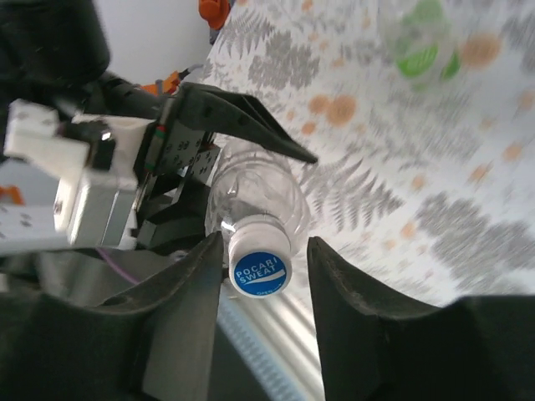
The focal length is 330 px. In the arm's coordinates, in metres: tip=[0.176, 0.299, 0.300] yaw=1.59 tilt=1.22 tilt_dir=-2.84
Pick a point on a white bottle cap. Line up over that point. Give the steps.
White bottle cap: pixel (259, 263)
Spot straight below the gripper: (265, 241)
Gap right in the image ~ -0.002 m
Gap up in the image ~ -0.010 m
Image right, in the arm's axes = (cos(yaw), sin(yaw)) = (cos(1.59), sin(1.59)) = (-0.019, 1.000)
Image up, in the arm's axes = (-sin(yaw), cos(yaw)) = (-1.000, -0.019)
Move = gap right * image right + gap up * image up = -0.002 * (-0.019, 1.000) + (-0.010) * (-1.000, -0.019) = (0.010, -0.002) m
Target = tip + move = (0.176, 0.299) + (0.010, -0.002) = (0.186, 0.297) m
Distance to move = sqrt(0.010**2 + (-0.002)**2) = 0.010 m
Lined up already (within 0.02 m)? 0.010 < 0.02, so yes
